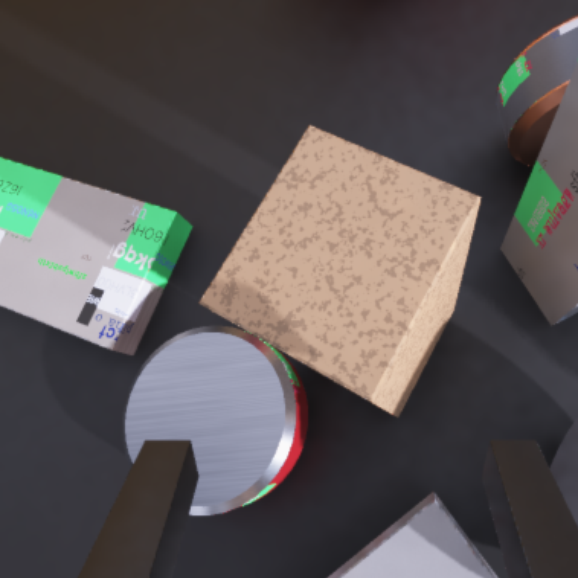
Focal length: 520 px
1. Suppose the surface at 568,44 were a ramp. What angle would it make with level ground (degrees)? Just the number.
29
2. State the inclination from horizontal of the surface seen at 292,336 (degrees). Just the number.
0
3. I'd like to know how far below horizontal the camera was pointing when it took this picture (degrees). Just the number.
69
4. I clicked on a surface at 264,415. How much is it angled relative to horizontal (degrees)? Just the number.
0
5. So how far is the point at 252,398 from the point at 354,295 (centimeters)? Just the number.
12
